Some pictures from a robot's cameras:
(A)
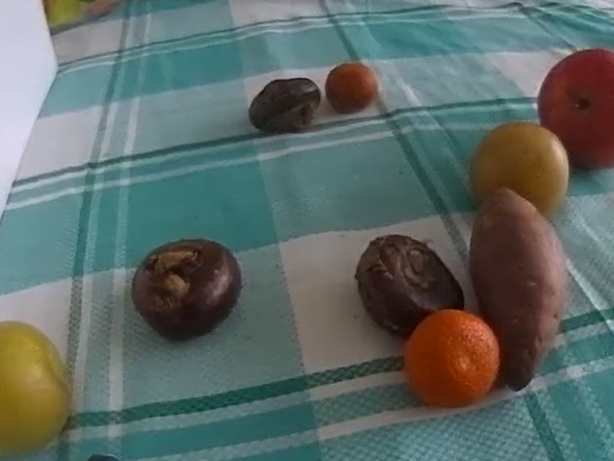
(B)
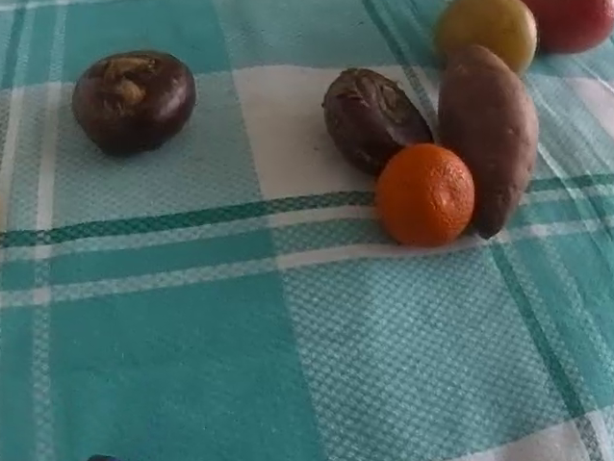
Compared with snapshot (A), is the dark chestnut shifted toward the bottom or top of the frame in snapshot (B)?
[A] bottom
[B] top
B
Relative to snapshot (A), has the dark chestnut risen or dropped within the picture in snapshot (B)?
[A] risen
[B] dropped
A
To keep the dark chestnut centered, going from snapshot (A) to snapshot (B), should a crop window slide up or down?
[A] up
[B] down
A
